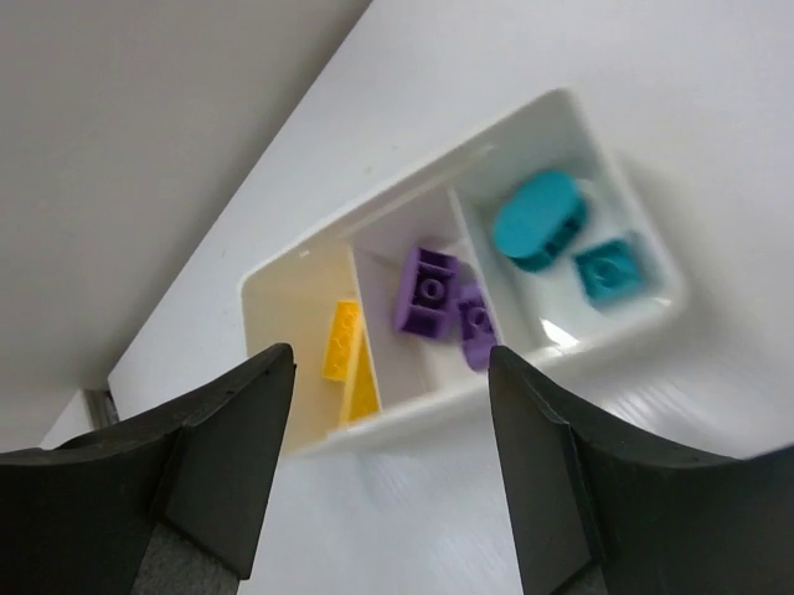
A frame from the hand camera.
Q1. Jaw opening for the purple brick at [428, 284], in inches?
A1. 1.5

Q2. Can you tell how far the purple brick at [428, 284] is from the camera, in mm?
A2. 331

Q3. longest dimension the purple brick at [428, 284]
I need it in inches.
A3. 2.3

